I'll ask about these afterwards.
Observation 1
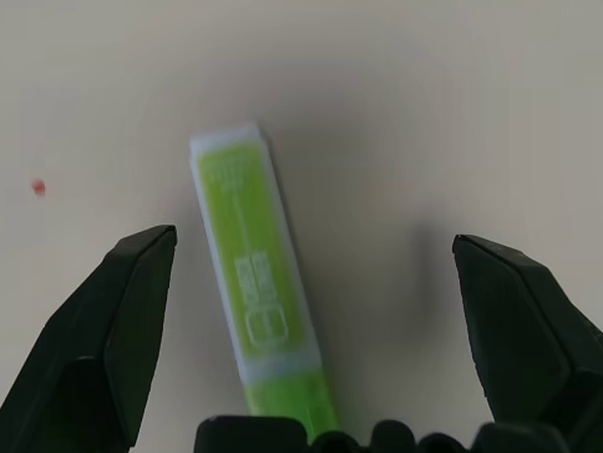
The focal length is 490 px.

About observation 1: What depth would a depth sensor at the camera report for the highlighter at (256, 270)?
about 0.154 m

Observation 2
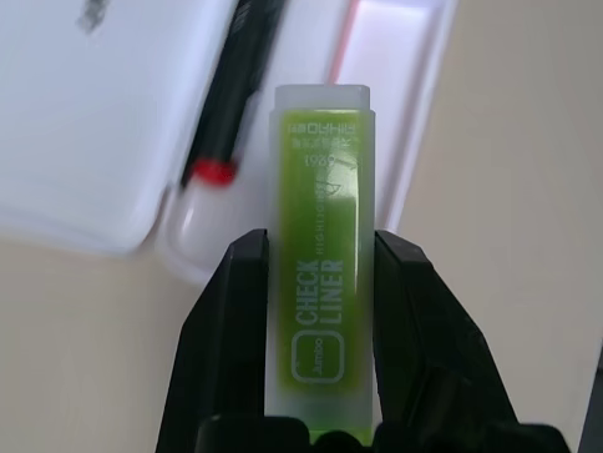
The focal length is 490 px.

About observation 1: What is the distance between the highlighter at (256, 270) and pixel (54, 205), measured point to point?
about 0.074 m

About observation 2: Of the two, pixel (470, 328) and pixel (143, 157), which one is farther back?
pixel (143, 157)

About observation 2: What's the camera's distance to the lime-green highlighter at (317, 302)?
about 0.108 m

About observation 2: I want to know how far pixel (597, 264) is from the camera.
about 0.185 m

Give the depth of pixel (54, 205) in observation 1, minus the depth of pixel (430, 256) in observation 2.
-0.027 m

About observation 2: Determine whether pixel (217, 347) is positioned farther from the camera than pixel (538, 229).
no

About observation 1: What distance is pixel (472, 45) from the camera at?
about 0.162 m

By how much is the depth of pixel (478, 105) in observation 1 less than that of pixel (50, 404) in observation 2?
0.037 m

